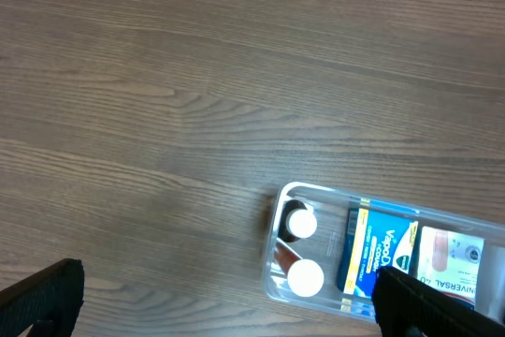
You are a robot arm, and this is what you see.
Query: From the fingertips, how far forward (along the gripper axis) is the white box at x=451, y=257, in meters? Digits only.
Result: 0.228
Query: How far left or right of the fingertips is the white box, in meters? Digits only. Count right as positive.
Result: +0.288
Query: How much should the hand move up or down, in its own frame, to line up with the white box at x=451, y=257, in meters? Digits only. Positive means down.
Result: +0.201
